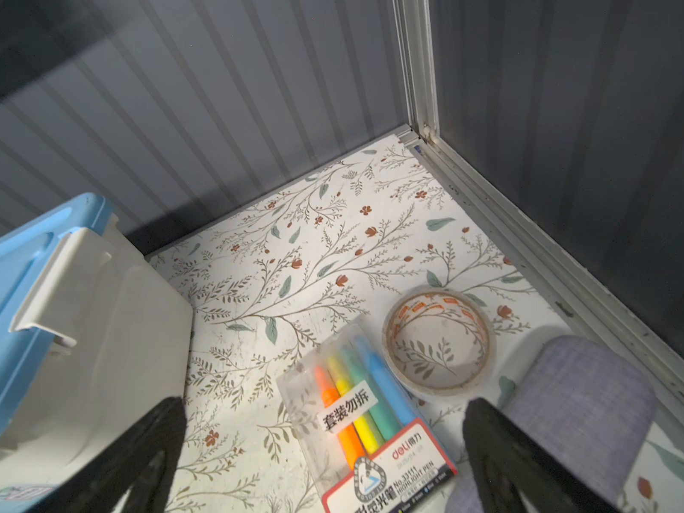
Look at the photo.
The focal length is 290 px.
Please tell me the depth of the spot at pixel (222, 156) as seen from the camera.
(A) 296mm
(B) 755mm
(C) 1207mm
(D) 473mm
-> D
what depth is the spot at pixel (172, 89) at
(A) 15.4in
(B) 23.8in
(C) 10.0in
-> A
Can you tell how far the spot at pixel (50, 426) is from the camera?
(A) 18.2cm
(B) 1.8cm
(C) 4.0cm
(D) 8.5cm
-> A
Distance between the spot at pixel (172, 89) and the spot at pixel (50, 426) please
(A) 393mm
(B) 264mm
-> A
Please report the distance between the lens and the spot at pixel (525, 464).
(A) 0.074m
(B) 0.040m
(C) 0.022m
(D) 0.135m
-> A
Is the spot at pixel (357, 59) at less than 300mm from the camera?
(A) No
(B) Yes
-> A
